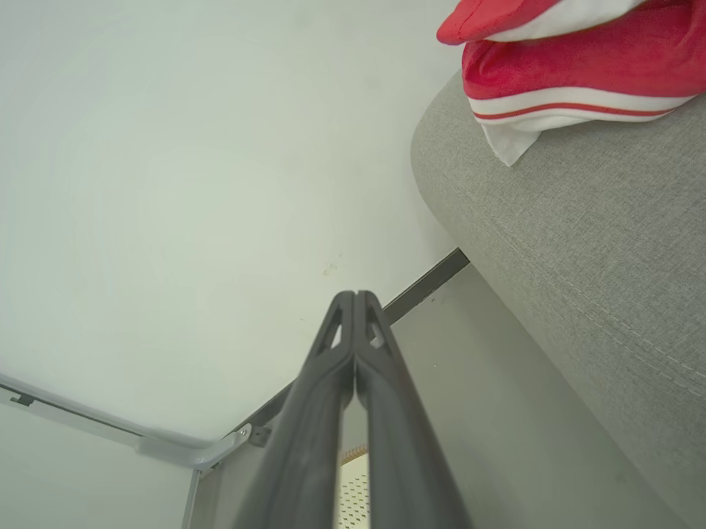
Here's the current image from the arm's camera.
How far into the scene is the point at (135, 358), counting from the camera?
Depth: 76.7 cm.
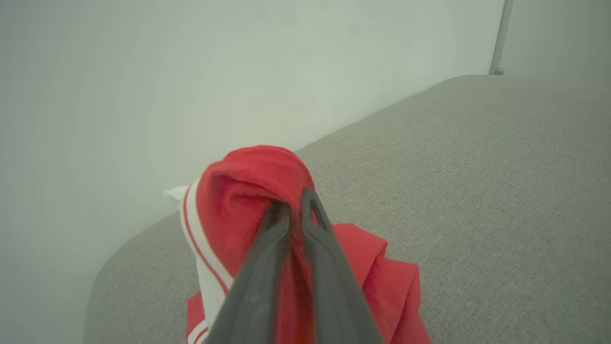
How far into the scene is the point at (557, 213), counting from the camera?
Depth: 20.5 cm.
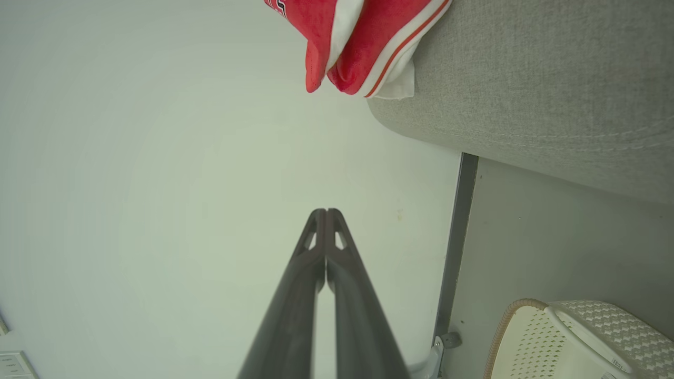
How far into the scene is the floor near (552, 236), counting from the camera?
Depth: 49.0 cm.
